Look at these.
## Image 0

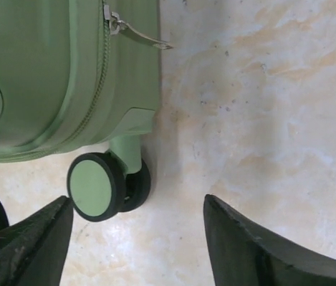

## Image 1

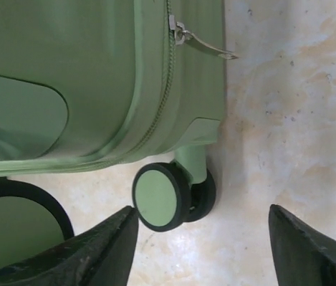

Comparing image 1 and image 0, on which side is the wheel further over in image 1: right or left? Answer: right
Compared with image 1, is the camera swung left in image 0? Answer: no
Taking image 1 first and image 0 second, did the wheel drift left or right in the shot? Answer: left
